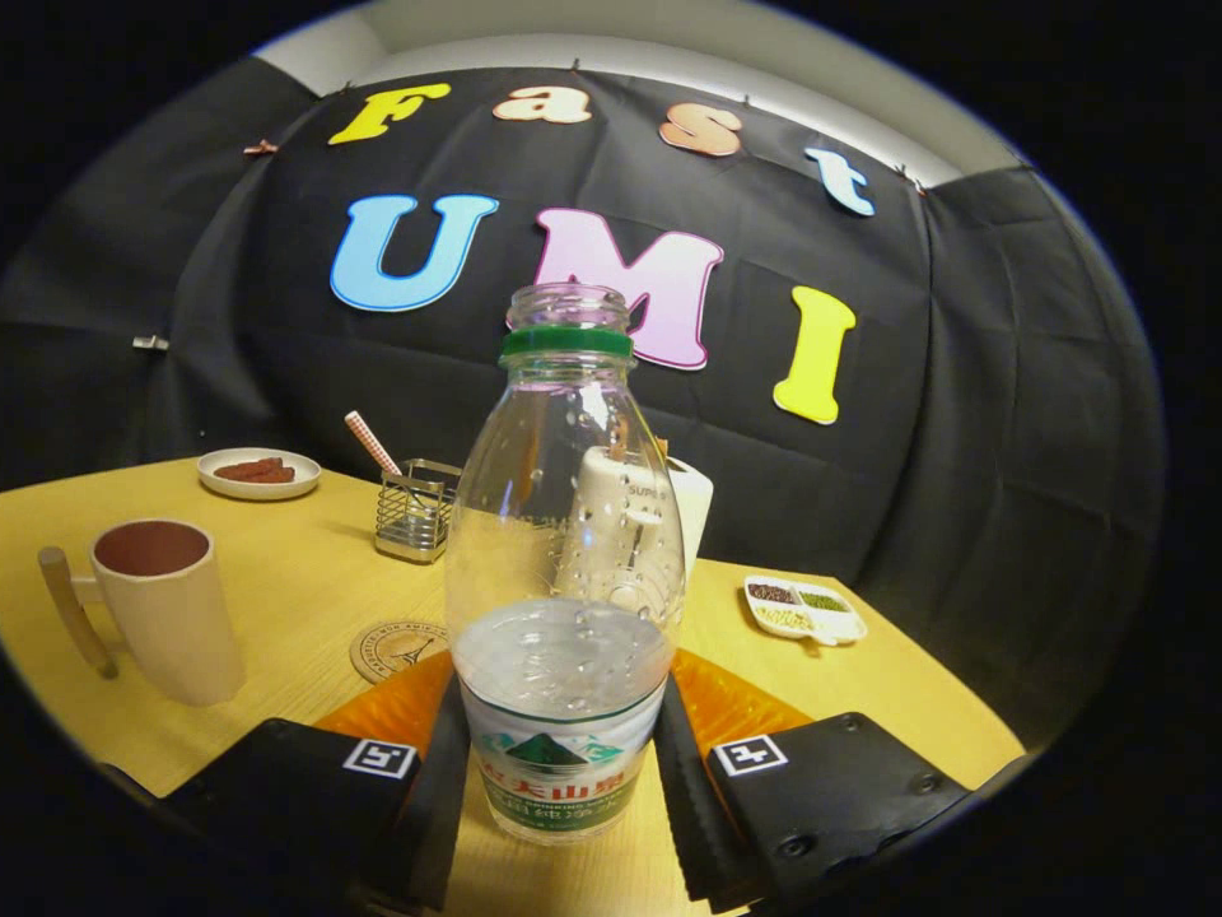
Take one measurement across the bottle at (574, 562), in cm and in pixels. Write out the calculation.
True size ≈ 5.8 cm
Edges: (446, 562), (684, 562)
Size in the image = 684 − 446 = 238 px
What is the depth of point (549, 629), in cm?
8.7
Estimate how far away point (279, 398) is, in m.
0.707
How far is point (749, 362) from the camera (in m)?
0.631
